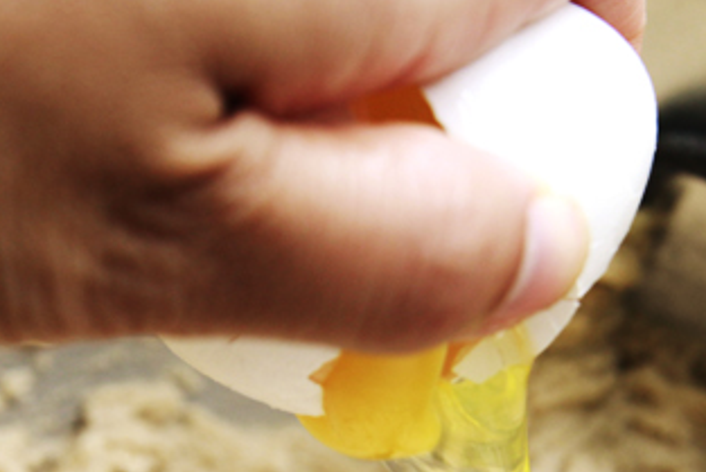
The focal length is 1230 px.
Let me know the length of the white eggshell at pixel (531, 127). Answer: 6.2 centimetres.
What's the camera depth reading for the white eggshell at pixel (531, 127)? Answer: 14.4 centimetres.
